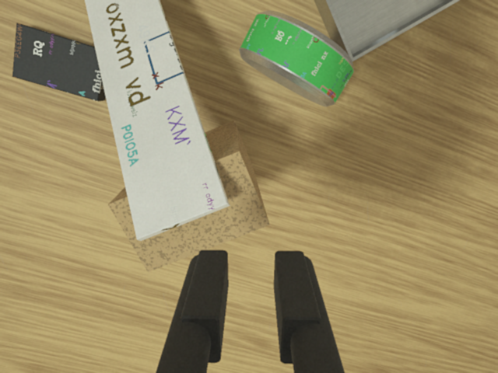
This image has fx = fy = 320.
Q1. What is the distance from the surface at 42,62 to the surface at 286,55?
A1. around 19.9 centimeters

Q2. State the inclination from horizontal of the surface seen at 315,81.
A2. around 17°

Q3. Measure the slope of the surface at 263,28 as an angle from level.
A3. around 54°

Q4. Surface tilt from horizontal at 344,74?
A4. around 47°

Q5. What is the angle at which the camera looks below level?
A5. around 72°

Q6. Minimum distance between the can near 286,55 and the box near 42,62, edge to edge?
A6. around 10.9 centimeters

